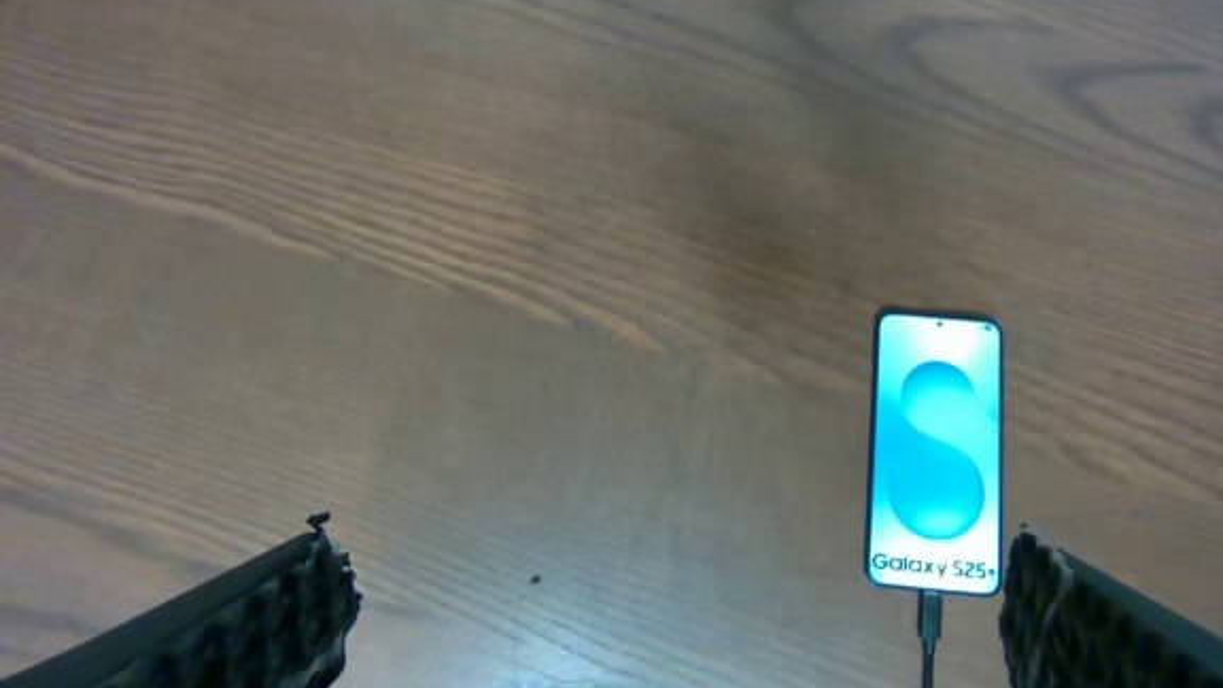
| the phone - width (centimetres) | 7.5 |
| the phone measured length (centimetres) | 15.8 |
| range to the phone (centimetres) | 39.6 |
